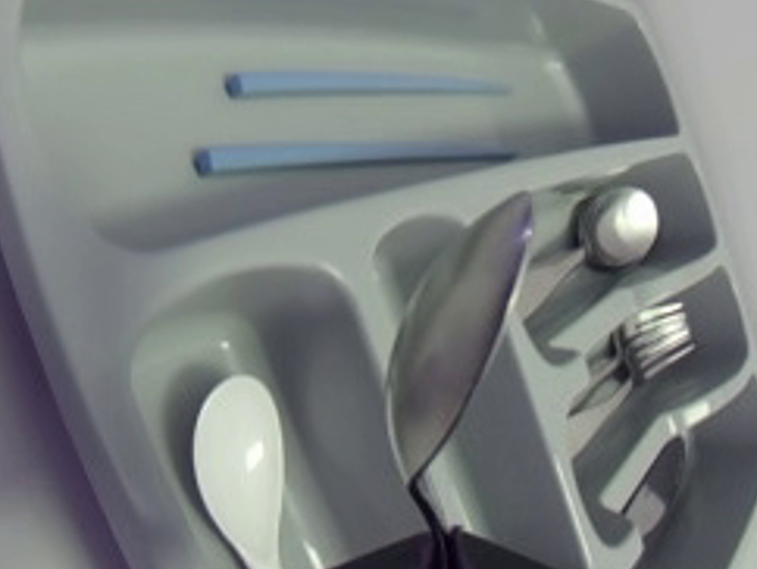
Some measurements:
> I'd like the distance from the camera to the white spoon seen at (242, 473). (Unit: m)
0.171
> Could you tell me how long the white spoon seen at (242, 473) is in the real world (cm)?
4.4
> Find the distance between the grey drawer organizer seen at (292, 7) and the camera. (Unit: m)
0.196
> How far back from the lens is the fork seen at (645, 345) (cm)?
36.5
